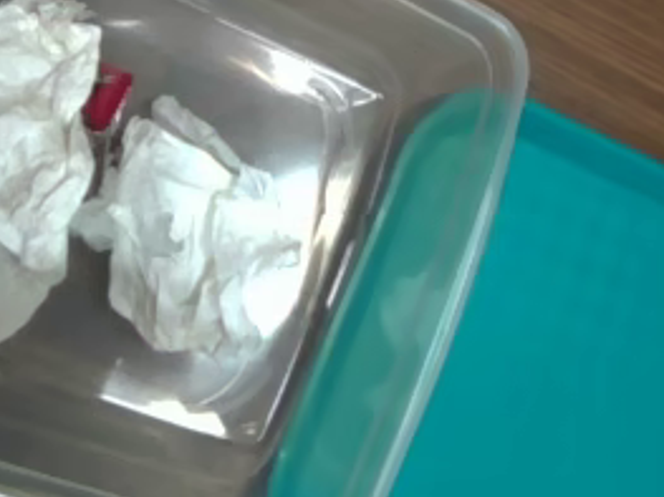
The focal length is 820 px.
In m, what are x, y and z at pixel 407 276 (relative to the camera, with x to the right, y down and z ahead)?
(0.028, 0.010, 0.309)

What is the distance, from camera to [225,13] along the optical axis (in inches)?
13.11

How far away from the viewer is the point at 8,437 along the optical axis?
31.9cm

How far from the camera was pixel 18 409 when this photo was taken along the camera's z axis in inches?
12.59

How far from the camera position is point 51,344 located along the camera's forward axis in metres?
0.321

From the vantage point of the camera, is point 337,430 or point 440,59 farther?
point 337,430

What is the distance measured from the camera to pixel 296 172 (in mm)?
344

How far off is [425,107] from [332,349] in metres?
0.110

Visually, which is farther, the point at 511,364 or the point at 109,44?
the point at 511,364

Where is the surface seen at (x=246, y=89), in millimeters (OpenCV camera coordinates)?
(-36, -66, 337)

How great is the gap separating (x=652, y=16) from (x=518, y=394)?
19.7 centimetres

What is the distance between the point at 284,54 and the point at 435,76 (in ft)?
0.215

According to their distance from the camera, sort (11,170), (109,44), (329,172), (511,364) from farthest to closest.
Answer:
(511,364) > (329,172) > (109,44) > (11,170)

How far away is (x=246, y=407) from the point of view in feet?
1.127

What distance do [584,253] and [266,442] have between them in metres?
0.171

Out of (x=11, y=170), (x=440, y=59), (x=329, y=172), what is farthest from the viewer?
(x=329, y=172)

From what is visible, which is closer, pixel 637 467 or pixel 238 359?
pixel 238 359

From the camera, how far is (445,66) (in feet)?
0.986

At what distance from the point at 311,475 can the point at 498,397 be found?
102 millimetres

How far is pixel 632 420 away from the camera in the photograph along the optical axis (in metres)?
0.398

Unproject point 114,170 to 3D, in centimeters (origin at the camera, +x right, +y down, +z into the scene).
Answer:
(-7.6, -2.8, 28.6)

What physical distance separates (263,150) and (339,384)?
10.1 centimetres

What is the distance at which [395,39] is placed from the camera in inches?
12.48
